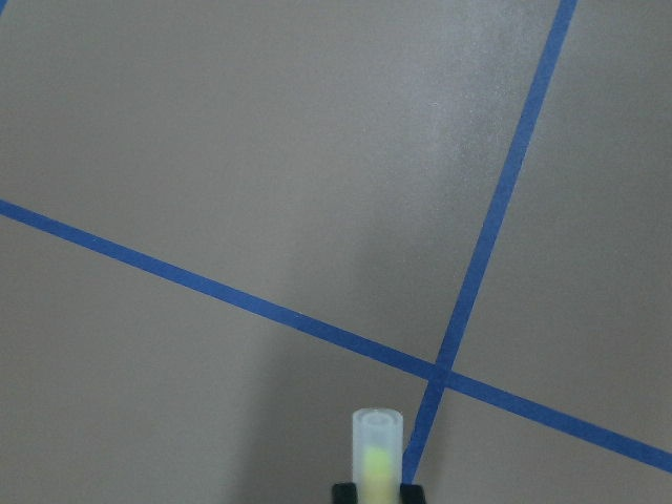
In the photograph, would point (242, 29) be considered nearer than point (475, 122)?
No

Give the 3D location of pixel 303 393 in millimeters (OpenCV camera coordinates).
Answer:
(-20, 87, 296)

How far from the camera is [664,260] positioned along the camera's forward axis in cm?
28.0

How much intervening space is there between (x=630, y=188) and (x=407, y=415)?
189mm

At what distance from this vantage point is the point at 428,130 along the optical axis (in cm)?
31.0

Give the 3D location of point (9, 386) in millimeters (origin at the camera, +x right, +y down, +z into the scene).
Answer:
(-218, 91, 322)

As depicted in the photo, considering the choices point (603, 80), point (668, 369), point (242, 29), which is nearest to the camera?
point (668, 369)

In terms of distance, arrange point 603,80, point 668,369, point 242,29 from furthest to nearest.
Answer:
point 242,29 → point 603,80 → point 668,369

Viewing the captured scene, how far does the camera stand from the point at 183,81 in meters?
0.339

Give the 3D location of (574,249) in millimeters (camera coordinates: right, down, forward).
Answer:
(142, -1, 287)

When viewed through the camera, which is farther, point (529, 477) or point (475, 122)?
point (475, 122)

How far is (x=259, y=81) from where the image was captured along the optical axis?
33.1 cm

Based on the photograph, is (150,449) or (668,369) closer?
(668,369)

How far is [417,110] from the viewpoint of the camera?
0.313m

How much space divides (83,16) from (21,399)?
27.6cm

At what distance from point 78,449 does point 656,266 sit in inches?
14.65

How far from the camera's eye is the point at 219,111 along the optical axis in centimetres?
33.1

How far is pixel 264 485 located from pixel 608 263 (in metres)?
0.244

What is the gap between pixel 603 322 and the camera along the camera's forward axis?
28.0 cm

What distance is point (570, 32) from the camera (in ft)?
1.007

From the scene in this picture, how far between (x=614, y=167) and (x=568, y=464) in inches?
6.91

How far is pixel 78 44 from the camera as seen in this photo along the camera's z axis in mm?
355

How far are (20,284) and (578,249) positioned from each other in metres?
0.364
